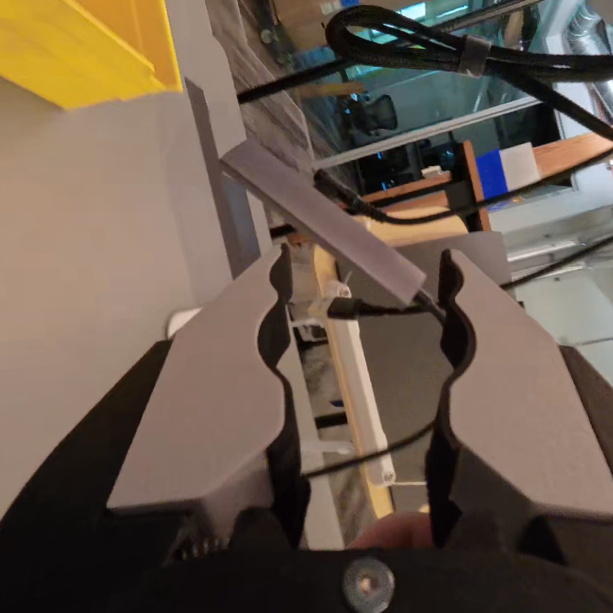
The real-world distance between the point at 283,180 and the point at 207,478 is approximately 0.15 m.
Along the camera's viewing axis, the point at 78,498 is 0.07 m out.
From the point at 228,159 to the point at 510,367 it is 0.15 m.
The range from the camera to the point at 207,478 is 0.07 m.
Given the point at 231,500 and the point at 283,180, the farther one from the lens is the point at 283,180.
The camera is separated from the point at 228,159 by 0.19 m.
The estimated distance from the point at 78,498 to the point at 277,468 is 0.03 m.
